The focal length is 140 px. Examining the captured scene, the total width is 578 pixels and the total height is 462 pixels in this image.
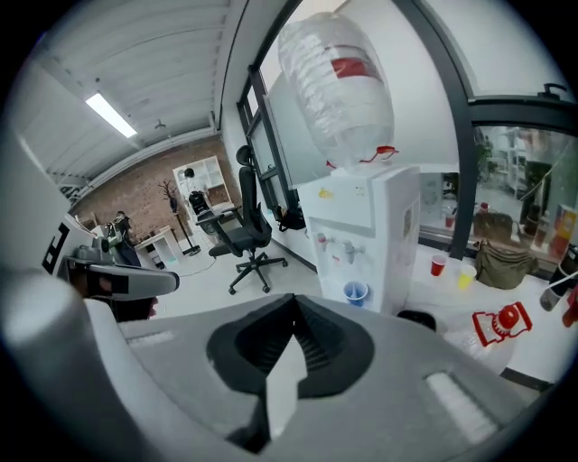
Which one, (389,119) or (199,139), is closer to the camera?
(389,119)

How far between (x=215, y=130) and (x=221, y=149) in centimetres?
49.2

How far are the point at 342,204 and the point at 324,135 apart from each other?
0.613ft

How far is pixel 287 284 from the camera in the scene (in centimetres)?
121.7

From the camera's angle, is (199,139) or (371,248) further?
(199,139)

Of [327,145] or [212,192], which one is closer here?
[327,145]

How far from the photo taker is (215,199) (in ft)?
9.641

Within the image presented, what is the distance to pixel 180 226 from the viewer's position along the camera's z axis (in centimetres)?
266.7

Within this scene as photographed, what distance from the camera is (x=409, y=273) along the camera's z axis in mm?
415

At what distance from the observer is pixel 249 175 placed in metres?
1.005

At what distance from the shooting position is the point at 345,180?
269 mm

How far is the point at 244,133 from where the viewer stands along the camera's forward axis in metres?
2.155

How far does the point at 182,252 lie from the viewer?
2765mm

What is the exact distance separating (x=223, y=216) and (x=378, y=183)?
3.411 feet

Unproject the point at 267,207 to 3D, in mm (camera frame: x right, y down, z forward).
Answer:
(-465, -429, 2594)

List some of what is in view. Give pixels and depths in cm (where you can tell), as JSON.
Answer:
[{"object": "white water dispenser", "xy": [375, 216]}, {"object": "blue cup", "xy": [357, 293], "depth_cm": 38.1}, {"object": "yellow cup", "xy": [468, 274]}, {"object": "black office chair", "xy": [241, 236], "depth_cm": 115.8}, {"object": "red cup", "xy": [437, 264]}]

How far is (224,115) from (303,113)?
282.8cm

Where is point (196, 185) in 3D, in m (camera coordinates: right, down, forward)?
(-1.741, -0.801, 2.131)
